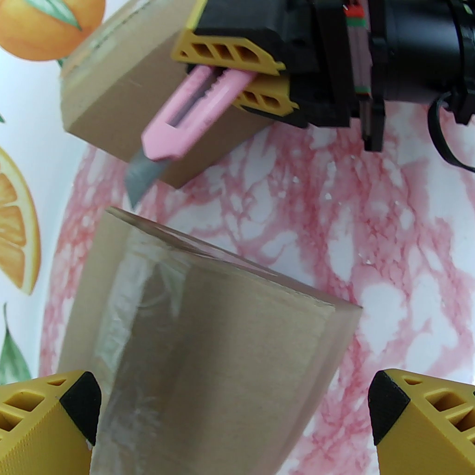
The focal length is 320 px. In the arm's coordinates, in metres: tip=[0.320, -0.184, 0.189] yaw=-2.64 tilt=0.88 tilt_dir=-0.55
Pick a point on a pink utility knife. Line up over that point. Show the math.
Pink utility knife: pixel (206, 93)
Spot straight below the gripper: (328, 341)
Gap right in the picture ≈ -0.009 m
Gap up in the picture ≈ 0.118 m
Picture right, in the arm's axes = (cos(yaw), sin(yaw)) = (cos(-2.64), sin(-2.64)) = (-0.877, -0.481)
Picture up, in the arm's axes = (-sin(yaw), cos(yaw)) = (0.481, -0.877)
Move = gap right × picture right + gap up × picture up = -0.009 × (-0.877, -0.481) + 0.118 × (0.481, -0.877) = (0.065, -0.099) m
Goal = tip + move = (0.320, -0.184) + (0.065, -0.099) = (0.385, -0.283) m
Length of the move = √(0.065² + (-0.099)²) = 0.118 m
Lined up before the move (within 0.02 m)? 0.118 ≥ 0.02, so no
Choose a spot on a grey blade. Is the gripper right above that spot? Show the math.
Grey blade: pixel (142, 172)
Spot straight below the gripper: (328, 341)
Gap right in the picture ≈ -0.040 m
Gap up in the picture ≈ 0.083 m
Picture right, in the arm's axes = (cos(yaw), sin(yaw)) = (cos(-2.64), sin(-2.64)) = (-0.877, -0.481)
Picture up, in the arm's axes = (-sin(yaw), cos(yaw)) = (0.481, -0.877)
Move = gap right × picture right + gap up × picture up = -0.040 × (-0.877, -0.481) + 0.083 × (0.481, -0.877) = (0.075, -0.054) m
Goal = tip + move = (0.320, -0.184) + (0.075, -0.054) = (0.395, -0.238) m
Length of the move = √(0.075² + (-0.054)²) = 0.092 m
Lined up (within 0.02 m)? 0.092 ≥ 0.02, so no
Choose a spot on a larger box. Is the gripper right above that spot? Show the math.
Larger box: pixel (120, 76)
Spot straight below the gripper: (328, 341)
Gap right in the picture ≈ -0.094 m
Gap up in the picture ≈ 0.188 m
Picture right, in the arm's axes = (cos(yaw), sin(yaw)) = (cos(-2.64), sin(-2.64)) = (-0.877, -0.481)
Picture up, in the arm's axes = (-sin(yaw), cos(yaw)) = (0.481, -0.877)
Move = gap right × picture right + gap up × picture up = -0.094 × (-0.877, -0.481) + 0.188 × (0.481, -0.877) = (0.173, -0.120) m
Goal = tip + move = (0.320, -0.184) + (0.173, -0.120) = (0.493, -0.304) m
Length of the move = √(0.173² + (-0.120)²) = 0.211 m
Lined up (within 0.02 m)? 0.211 ≥ 0.02, so no
